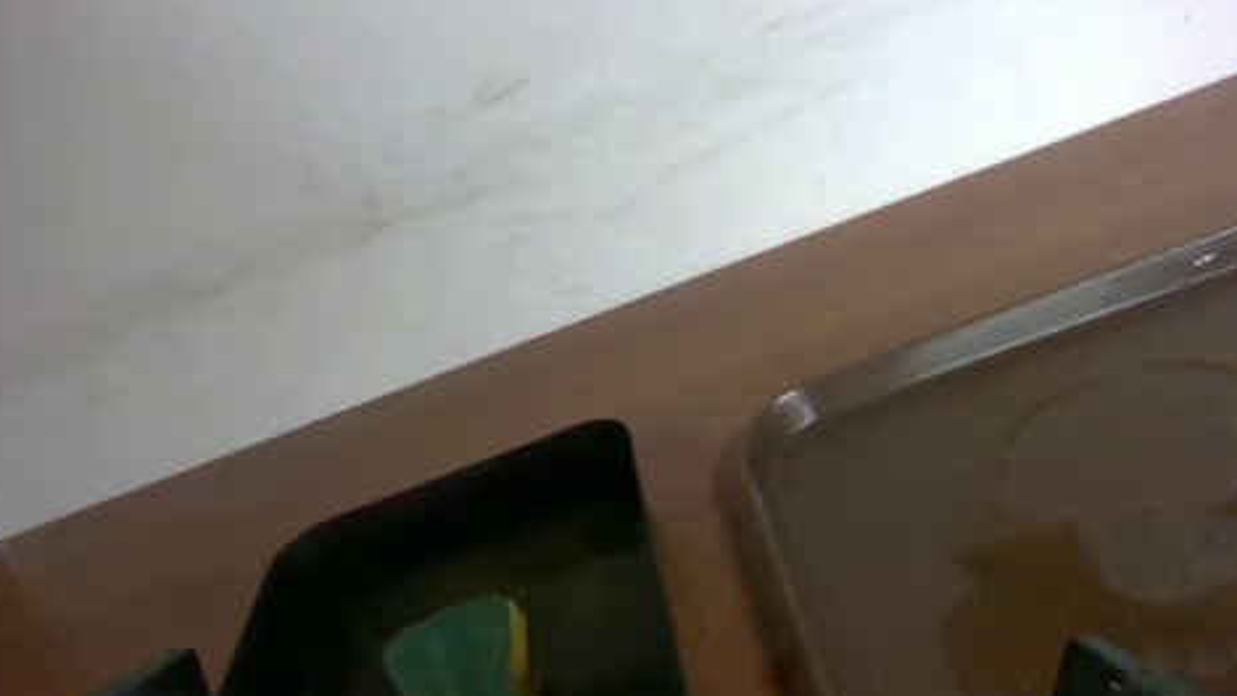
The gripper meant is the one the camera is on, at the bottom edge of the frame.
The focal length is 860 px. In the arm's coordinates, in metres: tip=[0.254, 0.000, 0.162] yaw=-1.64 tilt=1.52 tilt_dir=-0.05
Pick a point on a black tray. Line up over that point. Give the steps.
Black tray: pixel (323, 607)
Spot straight below the gripper: below the picture
Gap right in the picture ≈ -0.219 m
Gap up in the picture ≈ 0.243 m
Picture right, in the arm's axes = (cos(yaw), sin(yaw)) = (cos(-1.64), sin(-1.64)) = (-0.069, -0.998)
Picture up, in the arm's axes = (-sin(yaw), cos(yaw)) = (0.998, -0.069)
Move = gap right × picture right + gap up × picture up = -0.219 × (-0.069, -0.998) + 0.243 × (0.998, -0.069) = (0.258, 0.202) m
New position = tip + move = (0.254, 0.000) + (0.258, 0.202) = (0.512, 0.202) m
Distance to move = √(0.258² + 0.202²) = 0.328 m
Already lined up (within 0.02 m)? 0.328 ≥ 0.02, so no
